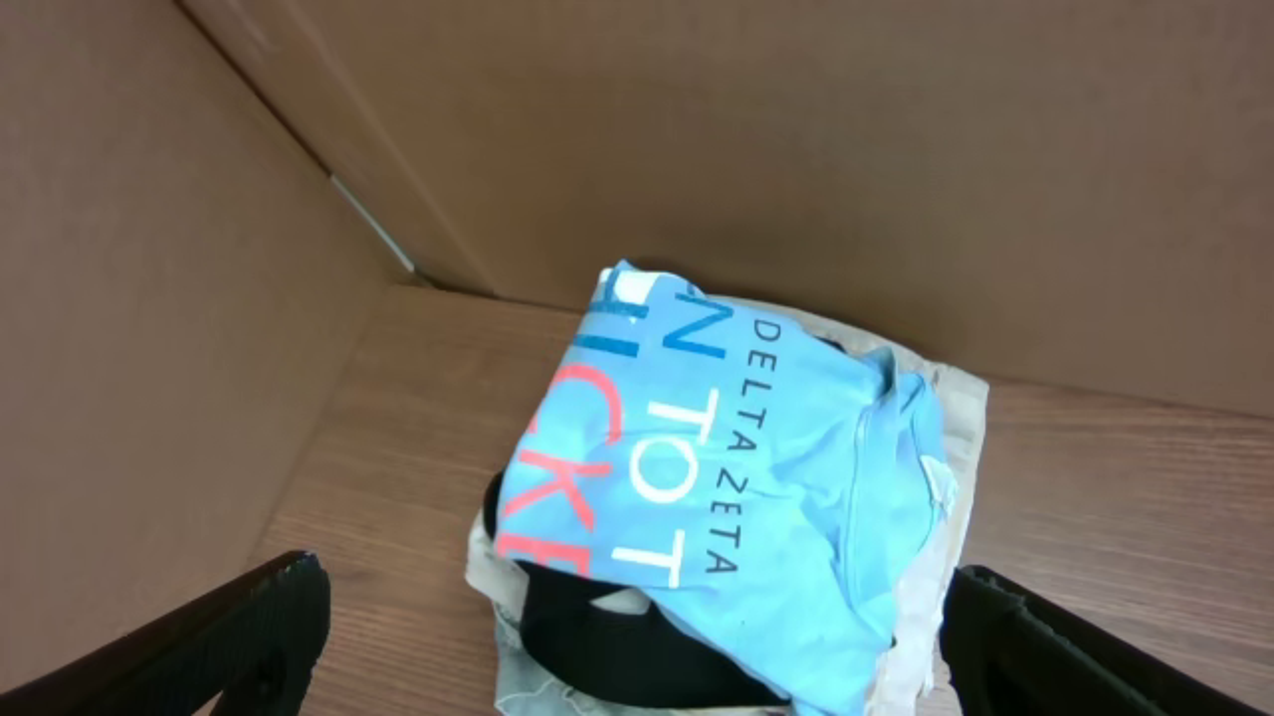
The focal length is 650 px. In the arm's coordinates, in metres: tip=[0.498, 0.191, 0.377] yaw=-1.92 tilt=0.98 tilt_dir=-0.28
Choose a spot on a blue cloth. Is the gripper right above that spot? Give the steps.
Blue cloth: pixel (719, 484)
Spot straight below the gripper: (687, 689)
Offset right in the picture ≈ 0.019 m
Offset up in the picture ≈ 0.090 m
Picture right, in the arm's axes = (cos(yaw), sin(yaw)) = (cos(-1.92), sin(-1.92)) = (-0.342, -0.940)
Picture up, in the arm's axes = (-sin(yaw), cos(yaw)) = (0.940, -0.342)
Move = offset right · picture right + offset up · picture up = 0.019 · (-0.342, -0.940) + 0.090 · (0.940, -0.342) = (0.078, -0.049) m
New position = tip + move = (0.498, 0.191) + (0.078, -0.049) = (0.576, 0.142) m
Distance to move = √(0.078² + (-0.049)²) = 0.092 m
Lined up (within 0.02 m)? 0.092 ≥ 0.02, so no
